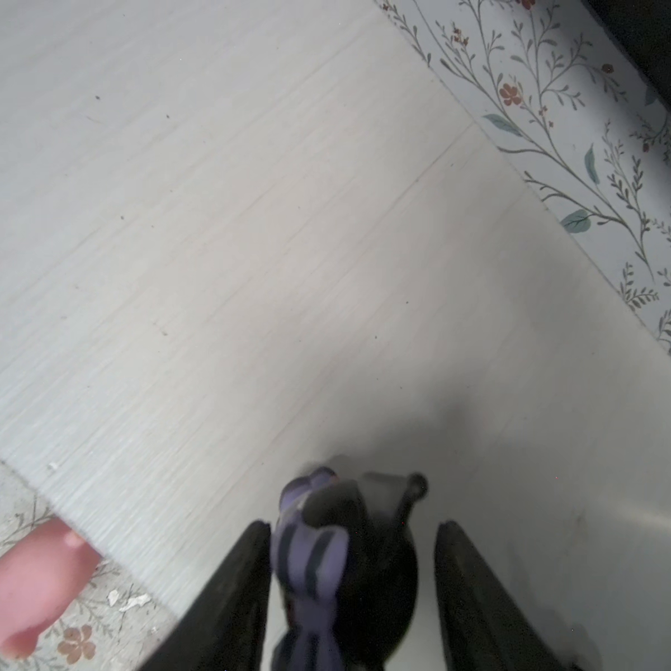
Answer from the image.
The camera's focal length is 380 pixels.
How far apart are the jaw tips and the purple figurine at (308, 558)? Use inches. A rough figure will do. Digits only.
1
